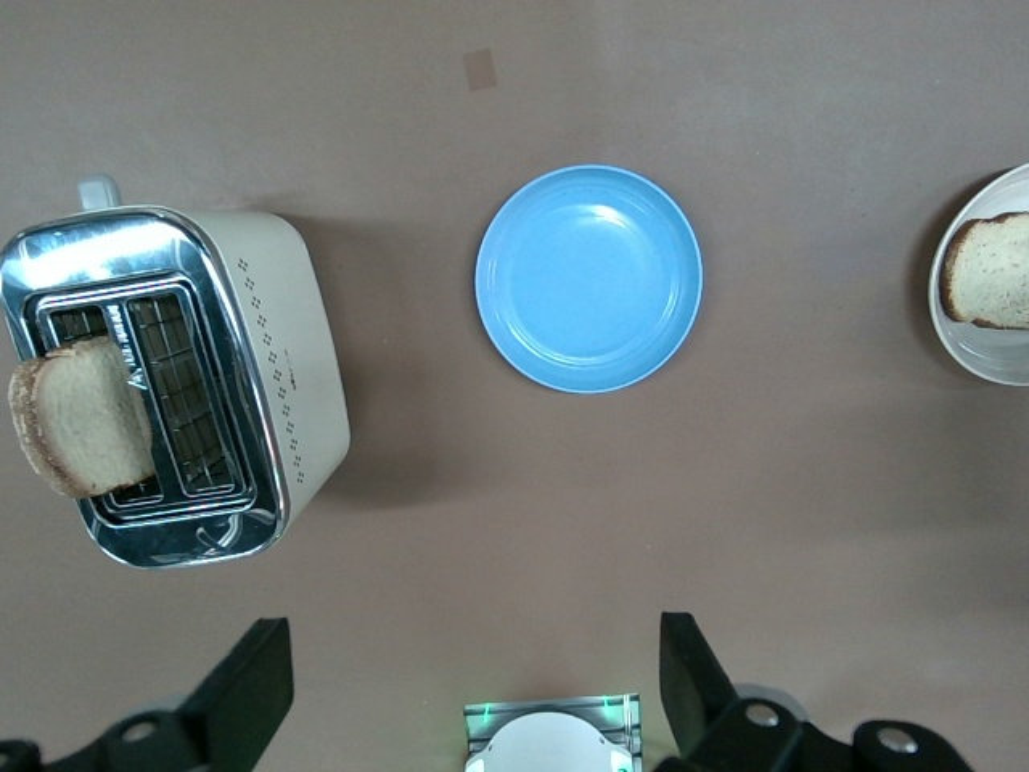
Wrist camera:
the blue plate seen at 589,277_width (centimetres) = 19.9
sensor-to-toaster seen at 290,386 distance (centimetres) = 46.0
